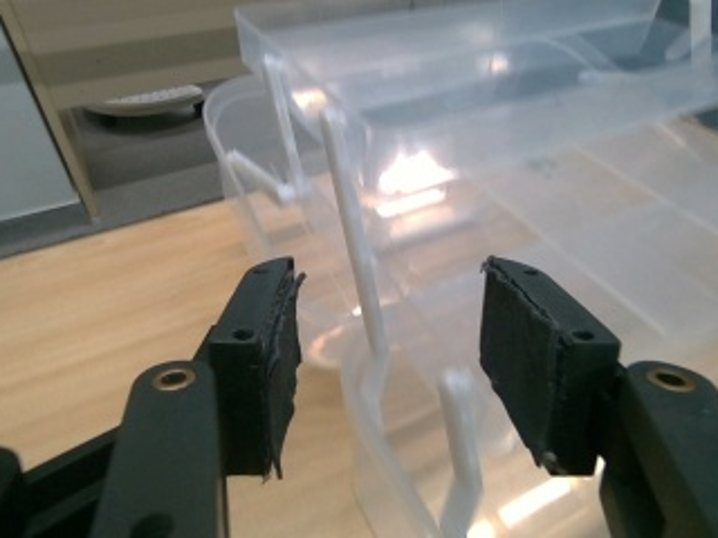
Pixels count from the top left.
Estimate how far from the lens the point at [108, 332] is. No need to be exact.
338 mm
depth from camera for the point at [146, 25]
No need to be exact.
1154 mm
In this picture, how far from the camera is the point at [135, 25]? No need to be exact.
1142 mm
